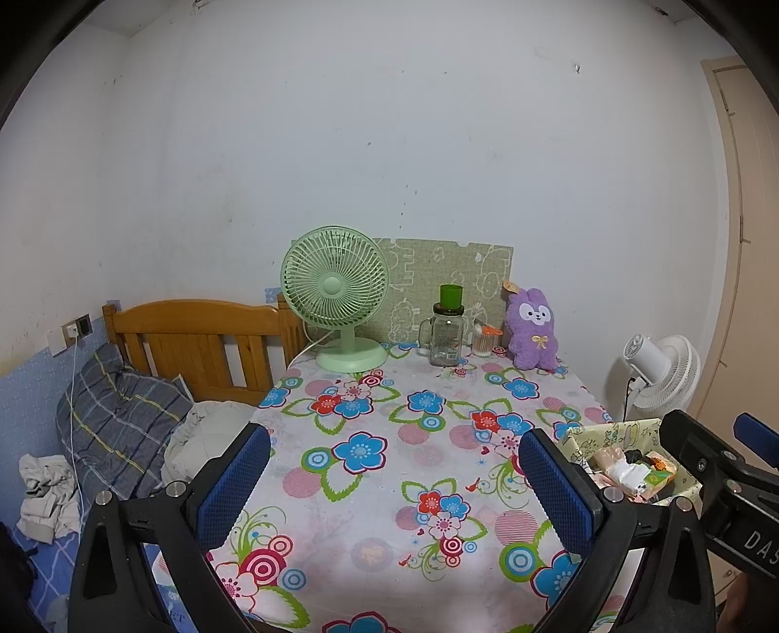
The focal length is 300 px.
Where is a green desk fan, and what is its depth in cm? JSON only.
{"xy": [334, 271], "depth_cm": 54.5}
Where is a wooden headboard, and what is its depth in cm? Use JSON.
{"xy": [182, 332], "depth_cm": 82.8}
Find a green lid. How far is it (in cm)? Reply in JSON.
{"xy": [450, 293], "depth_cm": 65.4}
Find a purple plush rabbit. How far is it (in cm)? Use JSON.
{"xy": [528, 315], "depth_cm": 69.7}
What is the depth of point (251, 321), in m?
0.799
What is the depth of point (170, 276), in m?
0.789
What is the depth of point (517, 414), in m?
0.519
